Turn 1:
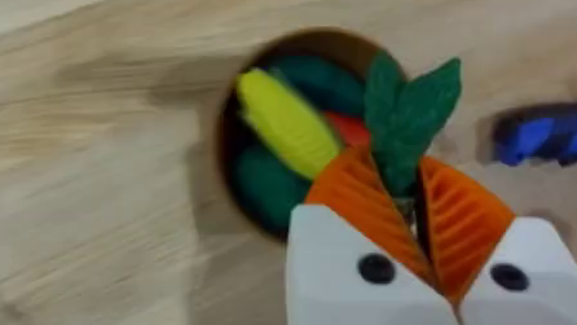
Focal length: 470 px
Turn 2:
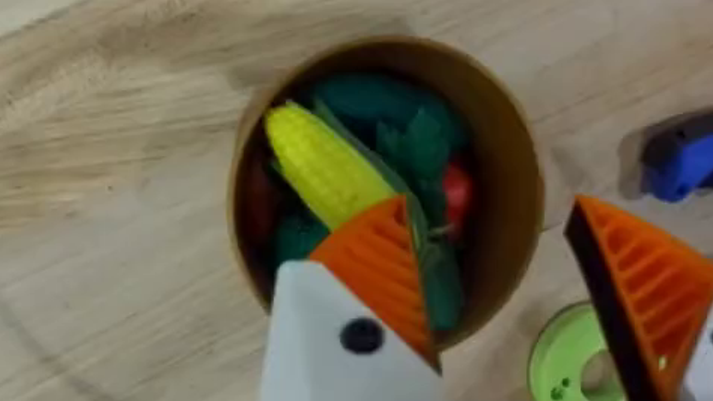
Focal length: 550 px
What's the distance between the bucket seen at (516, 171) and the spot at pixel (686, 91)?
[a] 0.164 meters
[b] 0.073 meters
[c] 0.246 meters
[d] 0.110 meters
a
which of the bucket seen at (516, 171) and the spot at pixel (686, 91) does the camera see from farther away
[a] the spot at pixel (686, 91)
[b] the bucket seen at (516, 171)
a
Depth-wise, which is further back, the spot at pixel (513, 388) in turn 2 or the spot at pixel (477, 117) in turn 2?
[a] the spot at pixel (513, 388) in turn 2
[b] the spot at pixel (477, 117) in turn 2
a
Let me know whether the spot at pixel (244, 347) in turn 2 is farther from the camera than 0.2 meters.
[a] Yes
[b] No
a
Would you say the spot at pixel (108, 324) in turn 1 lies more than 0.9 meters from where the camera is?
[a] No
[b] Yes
a
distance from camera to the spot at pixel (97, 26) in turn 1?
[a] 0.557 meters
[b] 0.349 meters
b
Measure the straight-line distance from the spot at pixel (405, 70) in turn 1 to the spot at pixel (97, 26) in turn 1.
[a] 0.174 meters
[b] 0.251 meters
b
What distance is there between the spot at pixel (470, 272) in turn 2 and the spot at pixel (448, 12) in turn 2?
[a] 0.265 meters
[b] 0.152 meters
b
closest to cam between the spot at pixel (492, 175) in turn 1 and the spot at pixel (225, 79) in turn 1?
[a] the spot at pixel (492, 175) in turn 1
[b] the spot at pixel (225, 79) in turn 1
b
